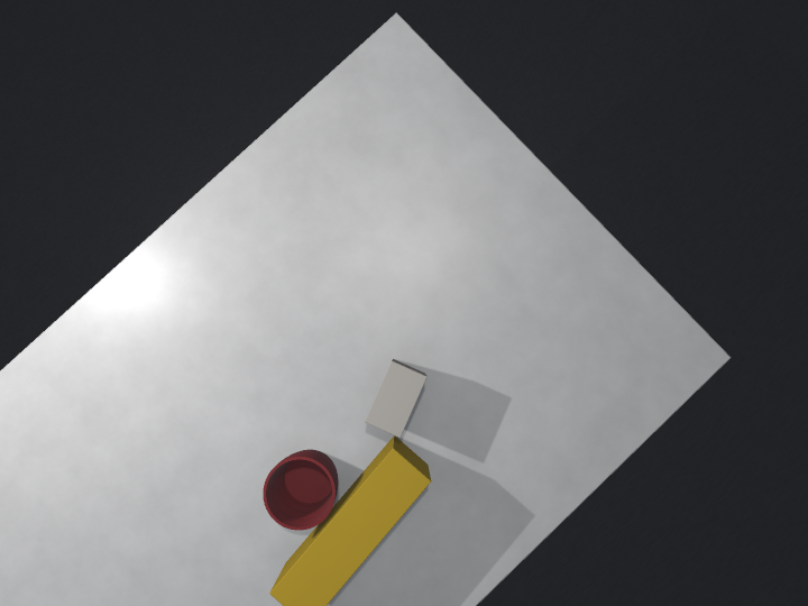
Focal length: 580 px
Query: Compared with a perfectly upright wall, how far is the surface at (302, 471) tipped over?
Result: 90 deg
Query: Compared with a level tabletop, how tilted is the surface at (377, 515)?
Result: 0 deg
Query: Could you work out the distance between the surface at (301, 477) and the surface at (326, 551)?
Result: 12 centimeters
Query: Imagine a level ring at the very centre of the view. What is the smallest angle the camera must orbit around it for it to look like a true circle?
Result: 4 deg
